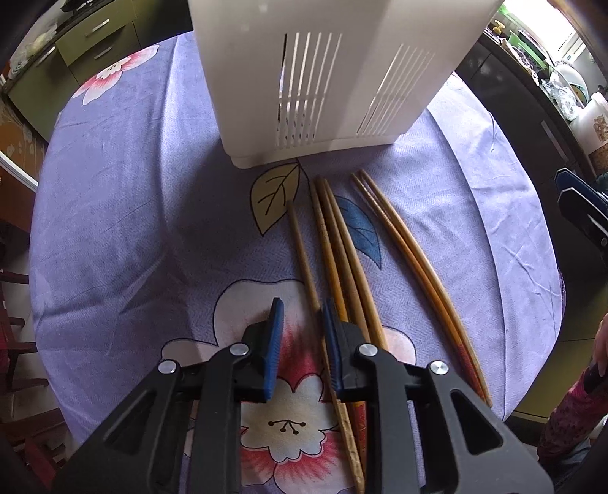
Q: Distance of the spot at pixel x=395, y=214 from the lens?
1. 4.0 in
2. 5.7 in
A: 2
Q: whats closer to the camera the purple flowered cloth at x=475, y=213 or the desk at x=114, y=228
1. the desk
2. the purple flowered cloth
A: 1
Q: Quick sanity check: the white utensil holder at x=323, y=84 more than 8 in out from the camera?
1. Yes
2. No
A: 2
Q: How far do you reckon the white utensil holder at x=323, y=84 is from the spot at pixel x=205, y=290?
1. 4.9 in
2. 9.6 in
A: 1
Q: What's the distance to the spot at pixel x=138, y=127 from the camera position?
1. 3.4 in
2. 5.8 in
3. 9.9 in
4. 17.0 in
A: 2
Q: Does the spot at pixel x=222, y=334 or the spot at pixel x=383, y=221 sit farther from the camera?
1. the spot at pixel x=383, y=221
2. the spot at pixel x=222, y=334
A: 1
